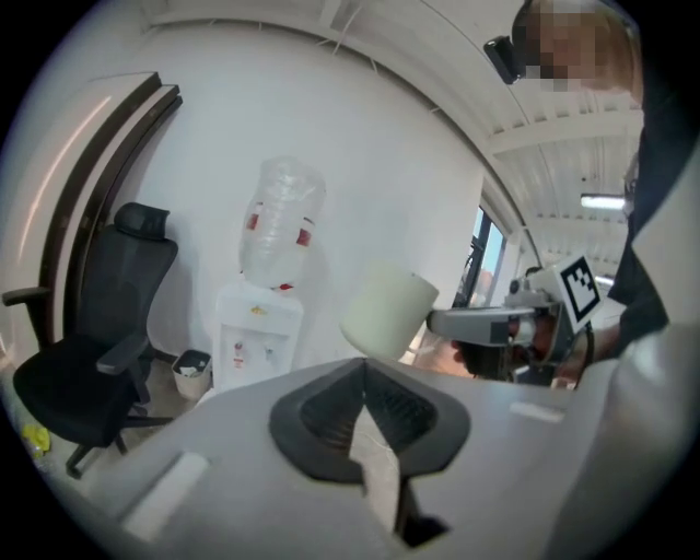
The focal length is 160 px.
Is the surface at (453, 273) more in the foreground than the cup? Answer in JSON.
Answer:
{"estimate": false}
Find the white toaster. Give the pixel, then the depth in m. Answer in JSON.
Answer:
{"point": null, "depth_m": null}
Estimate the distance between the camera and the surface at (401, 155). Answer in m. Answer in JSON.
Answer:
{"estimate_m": 1.014}
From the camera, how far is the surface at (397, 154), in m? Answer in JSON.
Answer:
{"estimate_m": 0.998}
